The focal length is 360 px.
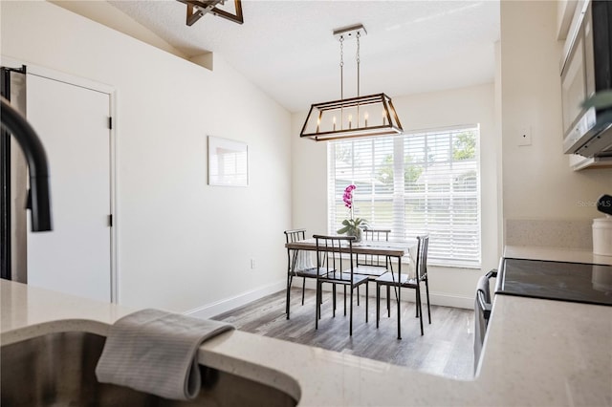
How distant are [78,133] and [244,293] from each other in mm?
2392

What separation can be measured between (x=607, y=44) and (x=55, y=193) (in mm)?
2937

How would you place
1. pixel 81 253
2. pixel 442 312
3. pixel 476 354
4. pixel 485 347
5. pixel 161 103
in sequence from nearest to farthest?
pixel 485 347
pixel 476 354
pixel 81 253
pixel 161 103
pixel 442 312

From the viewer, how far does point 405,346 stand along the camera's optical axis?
2996 mm

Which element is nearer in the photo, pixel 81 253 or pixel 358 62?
pixel 81 253

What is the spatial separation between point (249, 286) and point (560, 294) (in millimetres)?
3603

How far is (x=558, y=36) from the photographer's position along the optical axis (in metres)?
1.93

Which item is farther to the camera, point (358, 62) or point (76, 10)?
point (358, 62)

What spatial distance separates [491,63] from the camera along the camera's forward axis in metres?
3.54

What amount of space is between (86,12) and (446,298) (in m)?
4.34

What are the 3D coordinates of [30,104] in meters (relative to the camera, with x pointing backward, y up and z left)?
(-2.36, 0.64, 1.80)

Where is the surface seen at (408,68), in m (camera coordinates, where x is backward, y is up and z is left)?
(-3.80, 1.42, -1.08)

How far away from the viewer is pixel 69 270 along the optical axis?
101 inches

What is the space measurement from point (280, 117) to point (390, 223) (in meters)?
2.03

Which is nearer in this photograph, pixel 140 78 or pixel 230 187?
pixel 140 78

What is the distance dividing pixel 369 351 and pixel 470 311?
160cm

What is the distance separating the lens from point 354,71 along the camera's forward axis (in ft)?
13.0

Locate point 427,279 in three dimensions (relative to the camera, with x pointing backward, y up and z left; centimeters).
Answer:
(-398, -84, -134)

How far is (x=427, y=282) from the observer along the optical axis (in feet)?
12.7

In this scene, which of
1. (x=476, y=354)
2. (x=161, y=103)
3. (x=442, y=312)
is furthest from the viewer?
(x=442, y=312)

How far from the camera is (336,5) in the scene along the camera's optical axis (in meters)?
2.87

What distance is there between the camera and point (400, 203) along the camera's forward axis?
440 cm

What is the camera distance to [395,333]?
10.7ft
